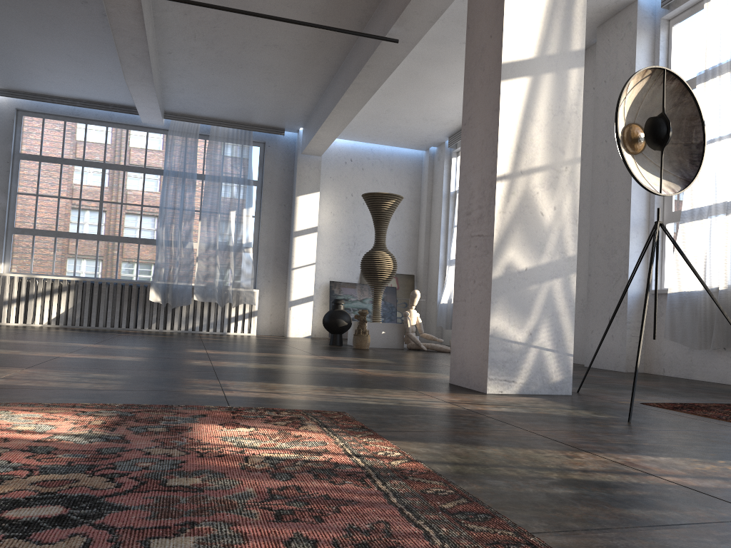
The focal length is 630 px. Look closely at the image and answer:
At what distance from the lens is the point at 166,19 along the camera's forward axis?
7801 millimetres

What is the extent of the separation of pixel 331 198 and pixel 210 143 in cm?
251

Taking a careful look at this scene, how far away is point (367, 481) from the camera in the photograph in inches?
61.0

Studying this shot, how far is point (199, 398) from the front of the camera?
114 inches

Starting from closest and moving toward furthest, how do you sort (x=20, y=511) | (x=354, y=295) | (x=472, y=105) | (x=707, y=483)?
(x=20, y=511), (x=707, y=483), (x=472, y=105), (x=354, y=295)

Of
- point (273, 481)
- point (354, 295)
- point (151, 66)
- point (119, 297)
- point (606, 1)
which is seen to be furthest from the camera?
point (354, 295)

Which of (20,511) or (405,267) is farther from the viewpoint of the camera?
(405,267)

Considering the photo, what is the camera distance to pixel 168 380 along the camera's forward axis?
3566 mm

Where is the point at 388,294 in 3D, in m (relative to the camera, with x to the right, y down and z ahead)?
(-0.08, 0.13, 12.84)

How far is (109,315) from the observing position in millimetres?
11009

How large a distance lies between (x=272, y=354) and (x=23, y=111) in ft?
25.8

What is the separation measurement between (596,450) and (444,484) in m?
0.80

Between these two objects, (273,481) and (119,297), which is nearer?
(273,481)

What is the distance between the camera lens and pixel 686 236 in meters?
6.02

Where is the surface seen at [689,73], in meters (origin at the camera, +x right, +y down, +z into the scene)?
(3.02, -2.19, 6.44)

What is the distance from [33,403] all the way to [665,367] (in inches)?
224

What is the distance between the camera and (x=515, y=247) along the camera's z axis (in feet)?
12.7

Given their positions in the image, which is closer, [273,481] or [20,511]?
[20,511]

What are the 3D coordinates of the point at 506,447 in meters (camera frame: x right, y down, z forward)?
(0.38, 0.53, 2.11)

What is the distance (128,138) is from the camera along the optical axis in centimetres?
1150

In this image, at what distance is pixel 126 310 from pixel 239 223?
8.24 ft

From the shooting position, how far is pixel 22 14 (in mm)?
7870

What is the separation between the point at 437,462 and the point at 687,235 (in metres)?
5.07
